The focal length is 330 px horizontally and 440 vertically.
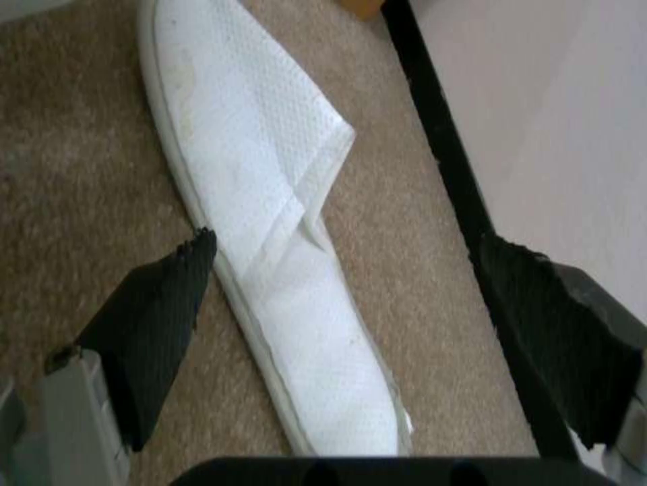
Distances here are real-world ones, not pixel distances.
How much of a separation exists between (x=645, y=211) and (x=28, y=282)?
57.8 cm

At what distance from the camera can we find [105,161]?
0.516 ft

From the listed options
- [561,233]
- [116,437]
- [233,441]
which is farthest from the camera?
[561,233]

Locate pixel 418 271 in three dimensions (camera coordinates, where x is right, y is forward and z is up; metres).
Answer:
(0.109, 0.379, -0.024)

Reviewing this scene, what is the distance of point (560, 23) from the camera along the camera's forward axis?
43.6 cm

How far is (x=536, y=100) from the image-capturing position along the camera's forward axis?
45.8 cm

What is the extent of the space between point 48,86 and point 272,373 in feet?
0.486

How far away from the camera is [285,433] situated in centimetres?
18.2

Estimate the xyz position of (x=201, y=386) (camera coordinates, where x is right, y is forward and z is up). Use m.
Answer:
(-0.059, 0.157, -0.051)

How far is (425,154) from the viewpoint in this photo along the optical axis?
0.523 metres

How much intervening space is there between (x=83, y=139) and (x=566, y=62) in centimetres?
53.9

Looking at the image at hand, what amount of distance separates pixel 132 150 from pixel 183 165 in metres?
0.025

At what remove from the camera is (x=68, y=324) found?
0.128 m

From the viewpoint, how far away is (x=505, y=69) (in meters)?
0.478

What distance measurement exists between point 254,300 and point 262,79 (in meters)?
0.101

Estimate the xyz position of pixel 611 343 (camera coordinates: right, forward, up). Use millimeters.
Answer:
(64, 73, -17)

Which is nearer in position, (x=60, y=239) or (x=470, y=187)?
(x=60, y=239)

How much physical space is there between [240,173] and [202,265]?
93 millimetres

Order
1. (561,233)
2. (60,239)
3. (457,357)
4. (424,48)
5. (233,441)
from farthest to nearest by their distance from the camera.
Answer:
(424,48)
(561,233)
(457,357)
(233,441)
(60,239)

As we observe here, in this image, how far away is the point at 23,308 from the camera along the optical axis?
120 millimetres

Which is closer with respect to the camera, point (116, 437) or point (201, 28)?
point (116, 437)

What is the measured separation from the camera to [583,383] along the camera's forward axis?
8.0 cm

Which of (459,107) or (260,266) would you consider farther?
(459,107)
